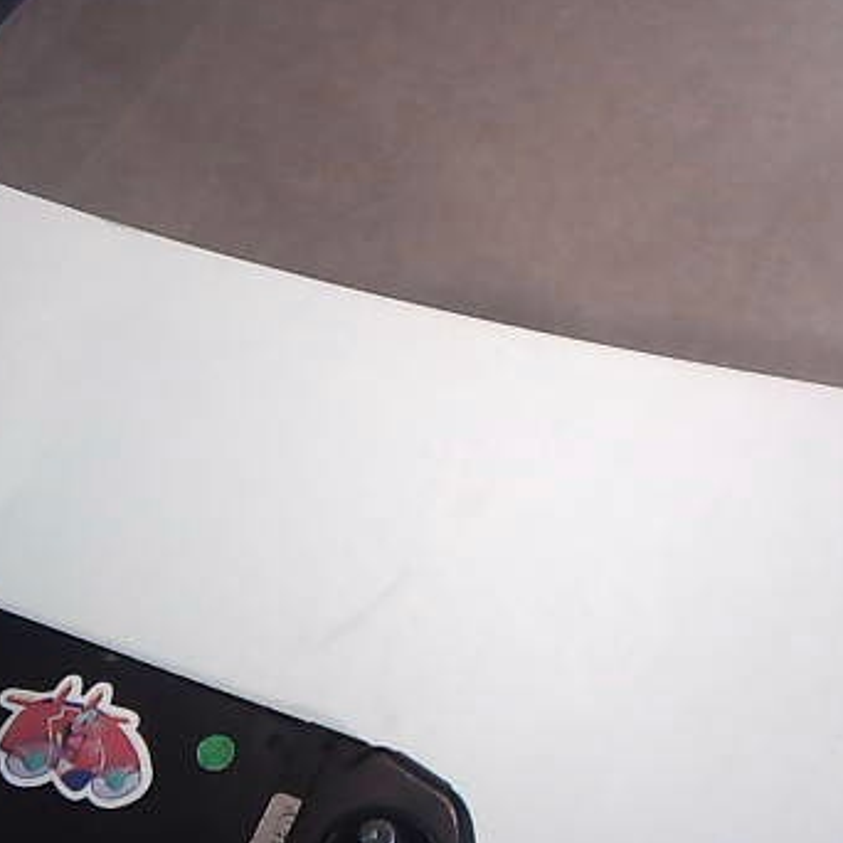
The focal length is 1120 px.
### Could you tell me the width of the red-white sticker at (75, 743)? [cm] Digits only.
3.0

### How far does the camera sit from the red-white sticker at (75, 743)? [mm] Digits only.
300

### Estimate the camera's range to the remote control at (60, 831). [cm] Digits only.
28.6

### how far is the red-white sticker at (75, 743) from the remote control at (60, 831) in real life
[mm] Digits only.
24

